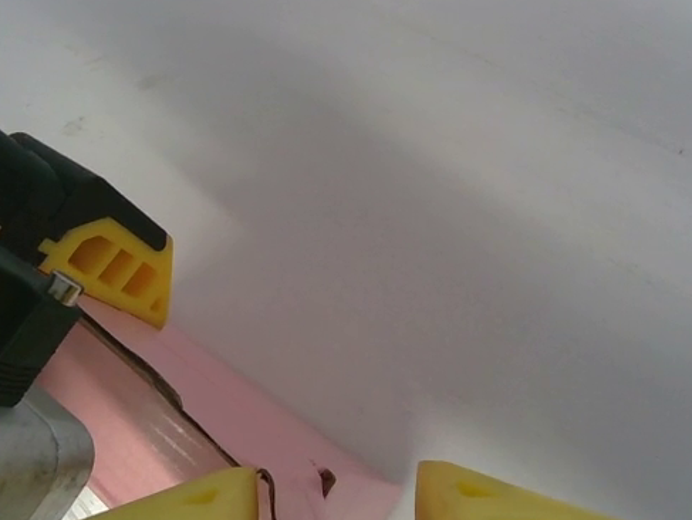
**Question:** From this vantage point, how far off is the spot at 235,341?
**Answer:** Looking through the camera, the spot at 235,341 is about 25.3 centimeters away.

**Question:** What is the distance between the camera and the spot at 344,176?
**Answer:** The distance from the camera to the spot at 344,176 comes out to 27.5 centimeters.

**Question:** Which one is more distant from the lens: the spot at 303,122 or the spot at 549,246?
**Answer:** For the spot at 303,122 versus the spot at 549,246, the deeper object is the spot at 303,122.

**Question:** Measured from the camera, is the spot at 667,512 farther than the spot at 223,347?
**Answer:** no

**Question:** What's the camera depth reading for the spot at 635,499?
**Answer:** The spot at 635,499 lies at roughly 20.1 centimeters from the camera.

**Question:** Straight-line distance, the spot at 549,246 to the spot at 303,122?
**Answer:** Measured in 3D, the distance from the spot at 549,246 to the spot at 303,122 is 13.7 centimeters.

